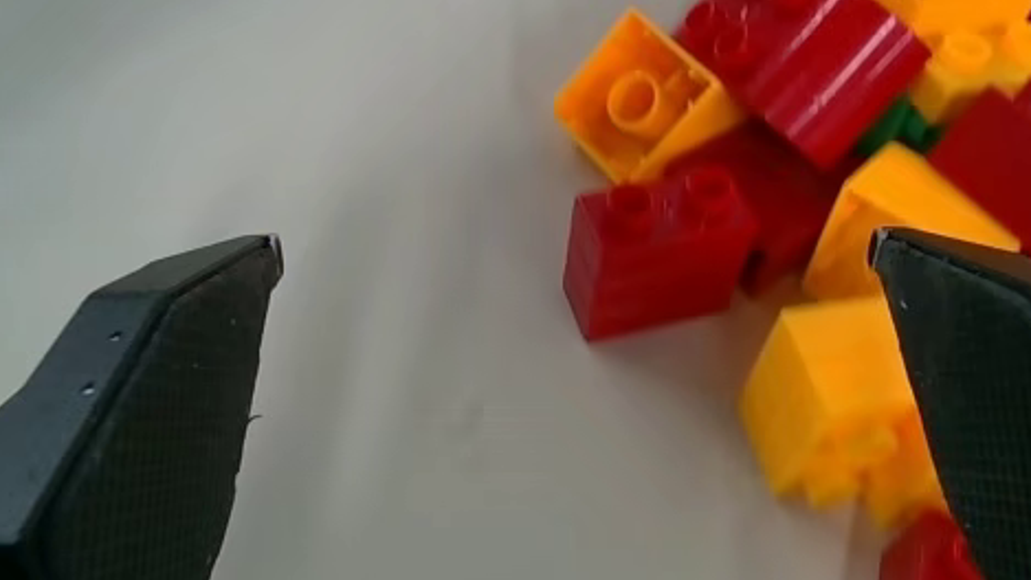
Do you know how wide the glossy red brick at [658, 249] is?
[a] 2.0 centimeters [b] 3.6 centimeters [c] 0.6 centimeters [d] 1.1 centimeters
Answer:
b
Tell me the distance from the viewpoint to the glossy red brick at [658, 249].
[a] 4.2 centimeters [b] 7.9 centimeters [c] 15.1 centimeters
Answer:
c
